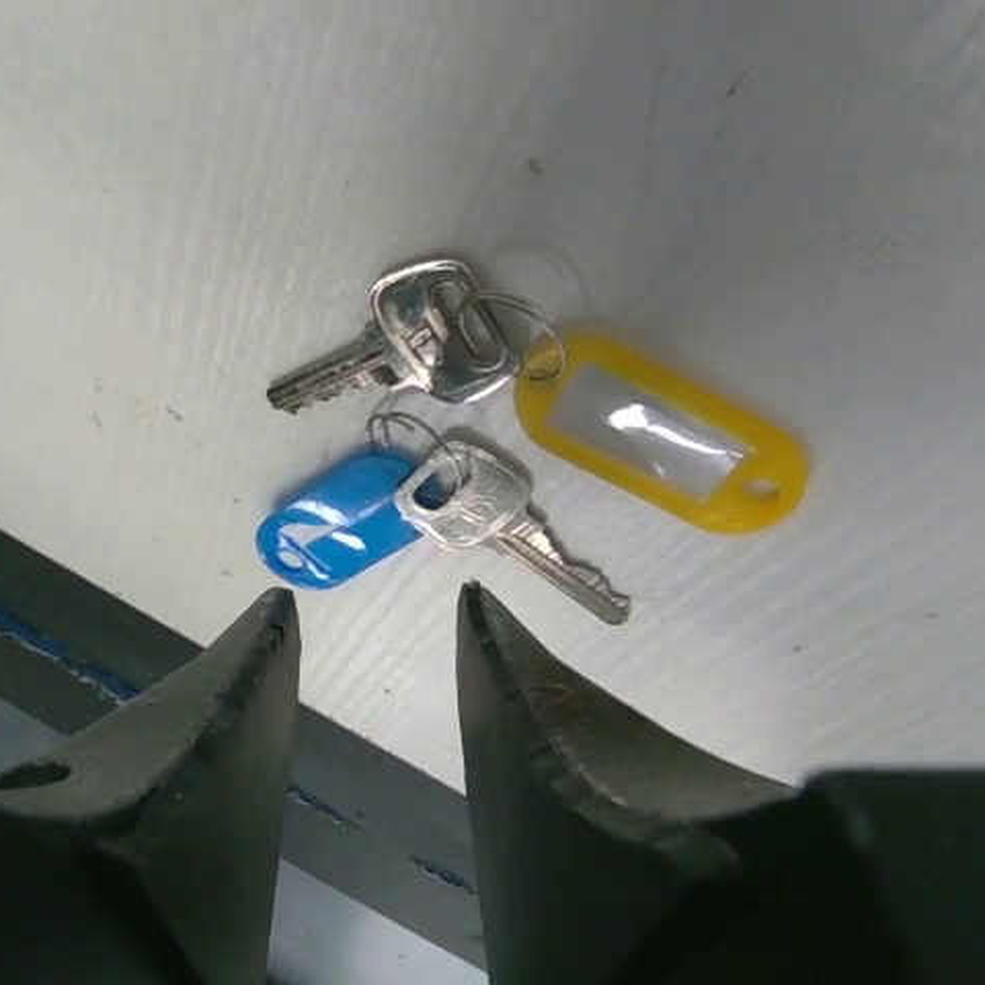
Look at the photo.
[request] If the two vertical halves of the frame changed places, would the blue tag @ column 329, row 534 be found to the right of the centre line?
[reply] Yes
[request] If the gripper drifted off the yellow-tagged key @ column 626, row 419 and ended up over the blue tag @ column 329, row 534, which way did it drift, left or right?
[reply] Left
